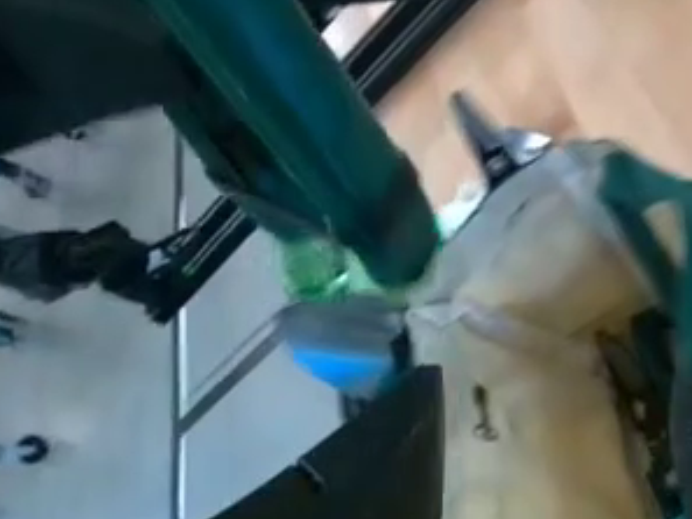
I'd like the distance from the camera to pixel column 618, row 417.
35.7 centimeters.
Depth to pixel column 502, row 17, please.
60.2 centimeters.
What's the distance between pixel column 315, row 438 and pixel column 47, row 373?
226.9 centimeters.
Measure how far pixel column 618, row 417 and pixel column 80, row 189 are from each other.
458.0 centimeters.
